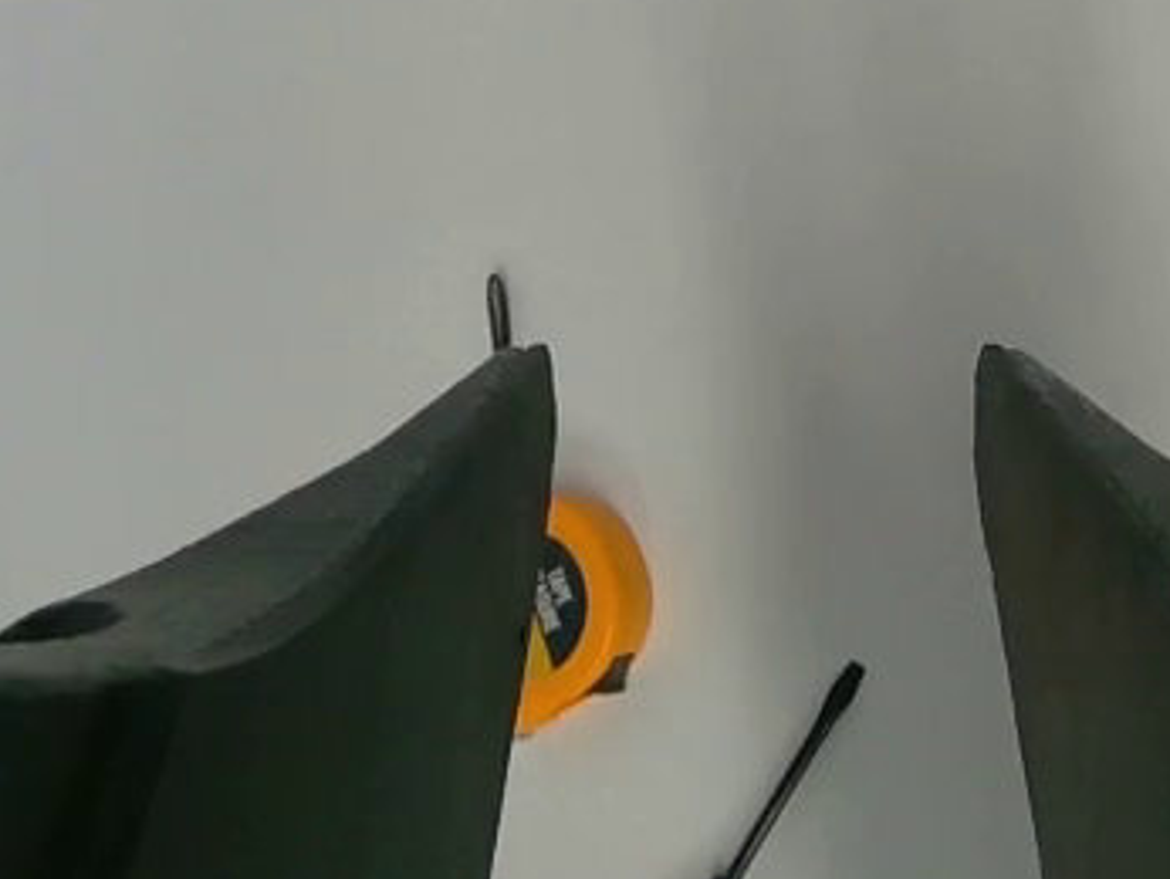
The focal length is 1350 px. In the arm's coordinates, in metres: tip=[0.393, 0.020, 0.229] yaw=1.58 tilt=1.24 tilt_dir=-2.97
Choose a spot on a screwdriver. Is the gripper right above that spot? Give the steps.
Screwdriver: at (755, 836)
Where the gripper would land: (1159, 561)
Offset right in the picture ≈ -0.112 m
Offset up in the picture ≈ -0.068 m
Picture right, in the arm's axes = (cos(yaw), sin(yaw)) = (cos(1.58), sin(1.58)) = (-0.009, 1.000)
Picture up, in the arm's axes = (-sin(yaw), cos(yaw)) = (-1.000, -0.009)
Move = offset right × picture right + offset up × picture up = -0.112 × (-0.009, 1.000) + (-0.068) × (-1.000, -0.009) = (0.069, -0.111) m
Goal = tip + move = (0.393, 0.020) + (0.069, -0.111) = (0.462, -0.091) m
Length of the move = √(0.069² + (-0.111)²) = 0.131 m
Lined up (within 0.02 m)? 0.131 ≥ 0.02, so no
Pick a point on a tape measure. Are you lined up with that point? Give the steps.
Tape measure: at (579, 610)
Where the gripper would land: (1159, 561)
Offset right in the picture ≈ -0.154 m
Offset up in the picture ≈ -0.010 m
Picture right, in the arm's axes = (cos(yaw), sin(yaw)) = (cos(1.58), sin(1.58)) = (-0.009, 1.000)
Picture up, in the arm's axes = (-sin(yaw), cos(yaw)) = (-1.000, -0.009)
Move = offset right × picture right + offset up × picture up = -0.154 × (-0.009, 1.000) + (-0.010) × (-1.000, -0.009) = (0.011, -0.154) m
Goal = tip + move = (0.393, 0.020) + (0.011, -0.154) = (0.404, -0.134) m
Length of the move = √(0.011² + (-0.154)²) = 0.154 m
Lined up (within 0.02 m)? 0.154 ≥ 0.02, so no
